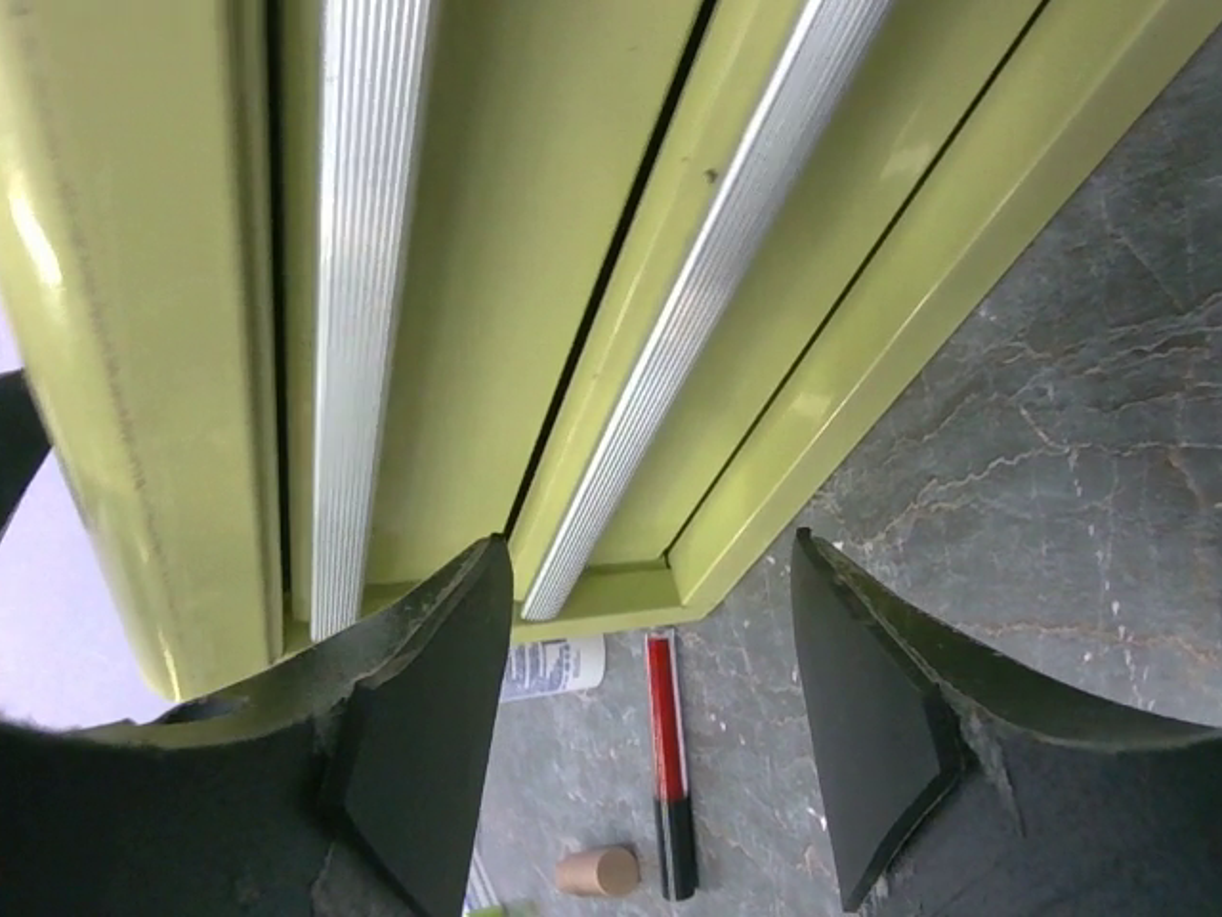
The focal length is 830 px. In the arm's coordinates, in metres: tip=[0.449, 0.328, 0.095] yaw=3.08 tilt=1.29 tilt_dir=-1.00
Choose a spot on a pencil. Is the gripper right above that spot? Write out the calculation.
Pencil: pixel (667, 767)
Going straight down, the gripper lands at: (982, 536)
Error right in the picture ≈ -0.155 m
Error up in the picture ≈ -0.103 m
Picture right, in the arm's axes = (cos(yaw), sin(yaw)) = (cos(3.08), sin(3.08)) = (-0.998, 0.062)
Picture up, in the arm's axes = (-sin(yaw), cos(yaw)) = (-0.062, -0.998)
Move = error right × picture right + error up × picture up = -0.155 × (-0.998, 0.062) + (-0.103) × (-0.062, -0.998) = (0.161, 0.093) m
Goal = tip + move = (0.449, 0.328) + (0.161, 0.093) = (0.610, 0.421) m
Length of the move = √(0.161² + 0.093²) = 0.186 m
Lined up (within 0.02 m)? 0.186 ≥ 0.02, so no
